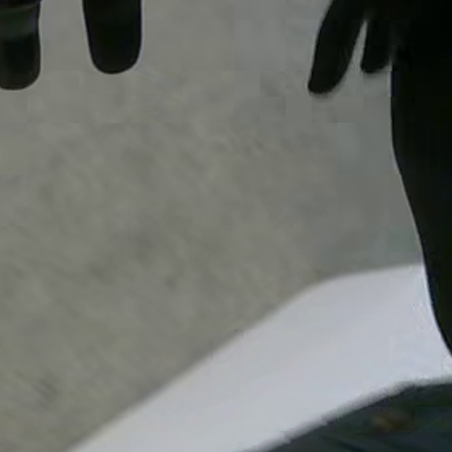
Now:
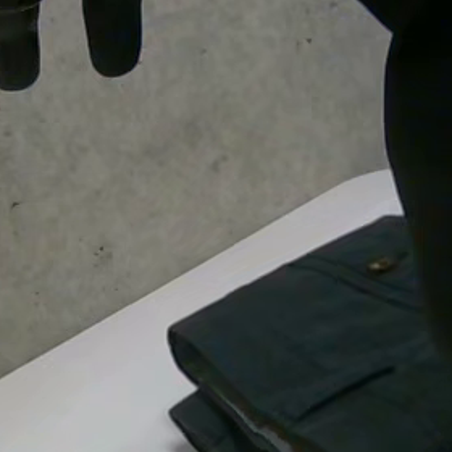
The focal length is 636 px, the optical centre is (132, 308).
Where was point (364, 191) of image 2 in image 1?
[333, 301]
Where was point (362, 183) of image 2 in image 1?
[329, 290]
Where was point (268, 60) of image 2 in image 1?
[219, 167]
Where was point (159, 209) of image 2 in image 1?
[109, 333]
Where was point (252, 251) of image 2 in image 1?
[216, 375]
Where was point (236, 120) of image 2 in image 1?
[189, 231]
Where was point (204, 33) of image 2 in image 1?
[149, 143]
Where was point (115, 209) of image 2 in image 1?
[59, 337]
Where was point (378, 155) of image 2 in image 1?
[341, 258]
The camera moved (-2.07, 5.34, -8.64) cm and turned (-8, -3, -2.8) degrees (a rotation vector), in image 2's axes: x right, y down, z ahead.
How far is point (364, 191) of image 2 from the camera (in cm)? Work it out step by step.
Same point in image 1: (333, 301)
Lens distortion: small
Corrected for the turn = (333, 301) rotated by (8, 3, 2.8) degrees = (375, 222)
Parallax in y = 222 − 191 = 31 px
Pixels from centre = 222 − 308 = -86 px
Depth = (focal length × move down − pixels from centre × move ahead) ÷ parallax = (636 × 5.34 − (-86) × (-8.64)) ÷ 31 = (3396.24 − 743.04) ÷ 31 = 2653.2 ÷ 31 = 85.6 cm
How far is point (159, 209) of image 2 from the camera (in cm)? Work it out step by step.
Same point in image 1: (109, 333)
Lens distortion: small
Corrected for the turn = (109, 333) rotated by (8, 3, 2.8) degrees = (143, 244)
Parallax in y = 244 − 209 = 35 px
Pixels from centre = 244 − 308 = -64 px
Depth = (focal length × move down − pixels from centre × move ahead) ÷ parallax = (636 × 5.34 − (-64) × (-8.64)) ÷ 35 = (3396.24 − 552.96) ÷ 35 = 2843.28 ÷ 35 = 81.2 cm
